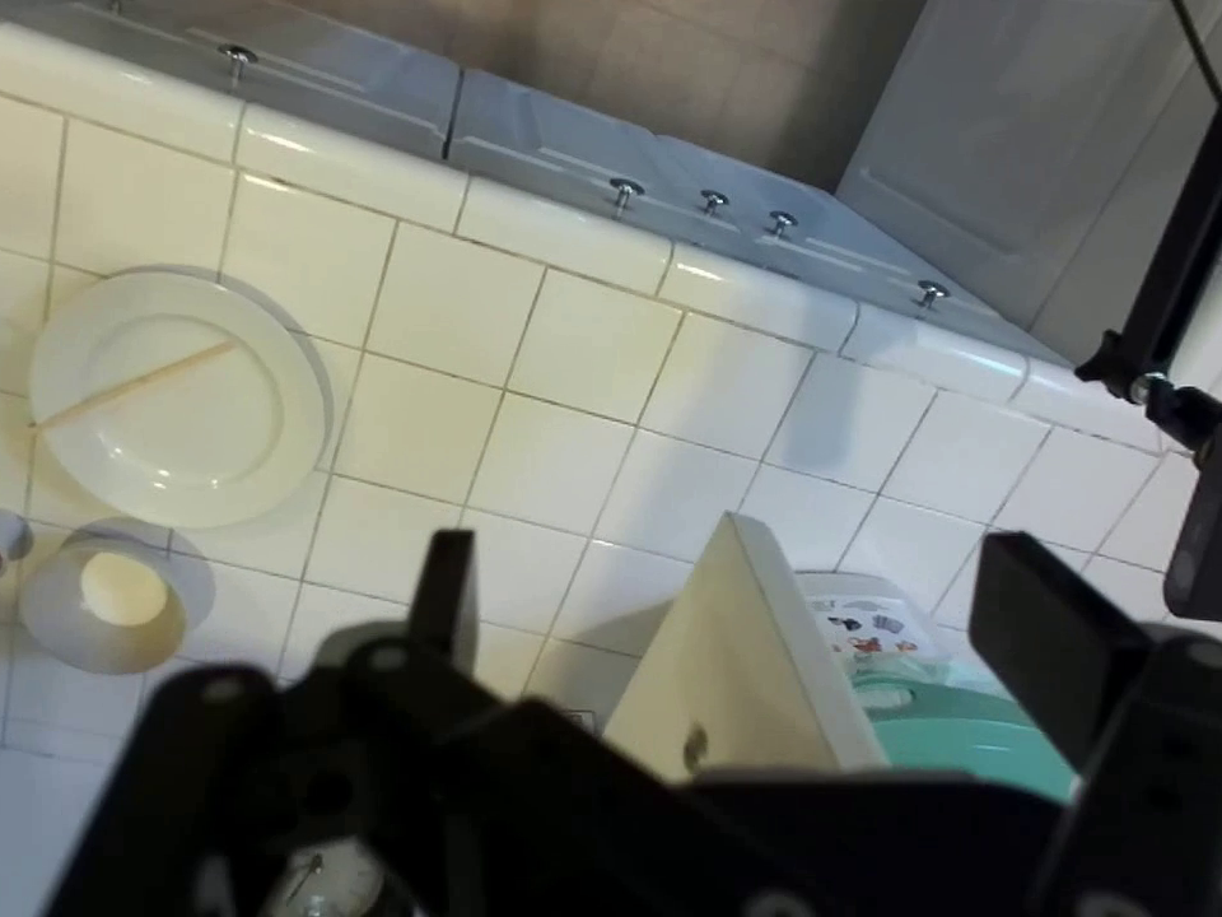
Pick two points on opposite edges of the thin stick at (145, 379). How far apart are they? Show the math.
Actual size ≈ 16.8 cm
Edge pixels: (33, 428), (236, 341)
Size in the image = √((236 − 33)² + (428 − 341)²) = 221 px
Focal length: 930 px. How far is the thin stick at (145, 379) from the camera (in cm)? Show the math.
Distance from the camera = focal length × actual size / size in the image = 930 × 16.8 / 221 = 70.7 cm
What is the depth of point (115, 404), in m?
0.700
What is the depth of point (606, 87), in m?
1.536
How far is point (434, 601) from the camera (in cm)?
13.1
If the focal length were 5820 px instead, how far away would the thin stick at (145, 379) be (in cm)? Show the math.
Distance from the camera = focal length × actual size / size in the image = 5820 × 16.8 / 221 = 442.4 cm
